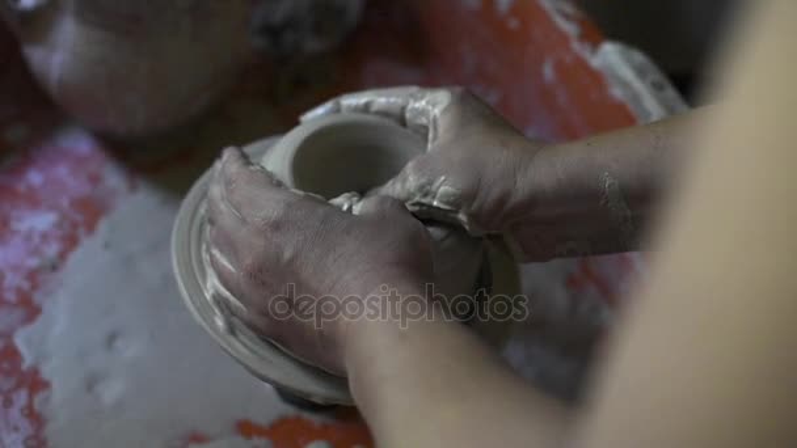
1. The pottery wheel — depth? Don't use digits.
Seventy-seven centimetres
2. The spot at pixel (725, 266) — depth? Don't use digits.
Forty-nine centimetres
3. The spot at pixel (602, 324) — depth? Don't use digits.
One hundred two centimetres
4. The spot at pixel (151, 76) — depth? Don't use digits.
One hundred centimetres
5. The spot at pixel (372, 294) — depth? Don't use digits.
Sixty-six centimetres
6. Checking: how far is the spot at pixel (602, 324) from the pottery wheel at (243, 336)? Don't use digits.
Thirty-eight centimetres
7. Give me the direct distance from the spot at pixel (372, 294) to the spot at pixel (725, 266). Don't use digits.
Twenty-four centimetres
